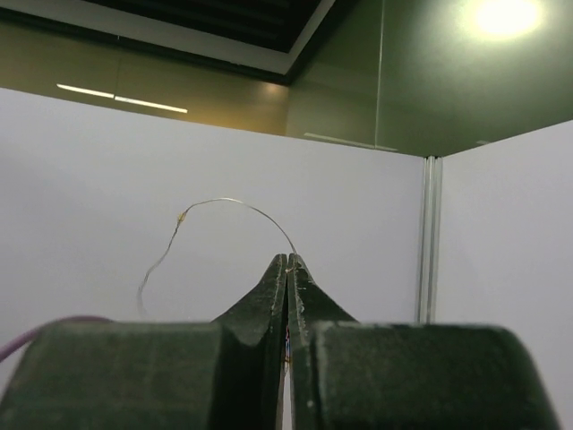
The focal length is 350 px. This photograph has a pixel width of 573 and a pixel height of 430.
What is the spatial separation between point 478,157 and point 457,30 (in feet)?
1.367

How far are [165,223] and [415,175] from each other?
0.557 m

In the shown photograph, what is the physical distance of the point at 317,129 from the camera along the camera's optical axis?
179.5 cm

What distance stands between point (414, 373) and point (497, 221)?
2.343 ft

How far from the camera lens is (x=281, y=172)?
0.730 metres

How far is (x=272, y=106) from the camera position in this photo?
91.61 inches

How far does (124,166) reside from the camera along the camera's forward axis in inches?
25.70

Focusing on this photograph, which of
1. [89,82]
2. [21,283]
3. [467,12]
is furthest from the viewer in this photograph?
[89,82]

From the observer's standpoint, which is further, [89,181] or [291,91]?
[291,91]

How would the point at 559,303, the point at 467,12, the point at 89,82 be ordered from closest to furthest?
the point at 559,303, the point at 467,12, the point at 89,82

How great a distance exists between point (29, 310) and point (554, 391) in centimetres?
84.4

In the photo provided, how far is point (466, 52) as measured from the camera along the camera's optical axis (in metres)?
0.856

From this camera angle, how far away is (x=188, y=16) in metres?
2.027

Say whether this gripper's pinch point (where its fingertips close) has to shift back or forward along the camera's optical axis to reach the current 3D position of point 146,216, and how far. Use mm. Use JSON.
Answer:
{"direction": "forward", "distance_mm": 505}

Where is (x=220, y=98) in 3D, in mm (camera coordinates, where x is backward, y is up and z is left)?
(-2243, 774, 445)

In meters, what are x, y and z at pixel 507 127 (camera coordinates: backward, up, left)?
(-0.724, 0.190, -0.453)

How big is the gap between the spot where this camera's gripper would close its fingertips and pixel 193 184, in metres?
0.571

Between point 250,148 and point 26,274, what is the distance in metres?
0.459

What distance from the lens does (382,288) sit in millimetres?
766

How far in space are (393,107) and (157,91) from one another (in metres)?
1.586

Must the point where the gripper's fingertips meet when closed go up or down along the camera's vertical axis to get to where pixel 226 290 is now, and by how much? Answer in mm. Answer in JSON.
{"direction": "down", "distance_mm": 120}

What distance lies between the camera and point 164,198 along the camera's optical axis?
666 mm

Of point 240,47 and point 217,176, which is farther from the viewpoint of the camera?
point 240,47

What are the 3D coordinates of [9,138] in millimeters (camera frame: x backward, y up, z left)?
(-606, 141, 491)

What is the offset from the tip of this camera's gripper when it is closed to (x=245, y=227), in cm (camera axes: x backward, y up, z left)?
(-55.2, 0.1, 8.7)

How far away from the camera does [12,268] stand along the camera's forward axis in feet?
1.939

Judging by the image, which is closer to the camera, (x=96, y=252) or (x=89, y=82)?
(x=96, y=252)
